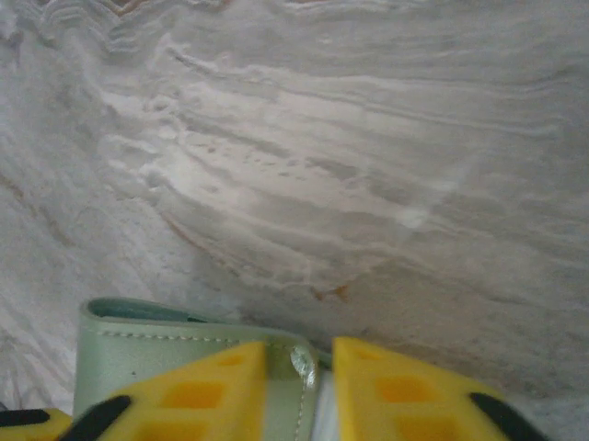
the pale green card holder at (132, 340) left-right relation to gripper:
left
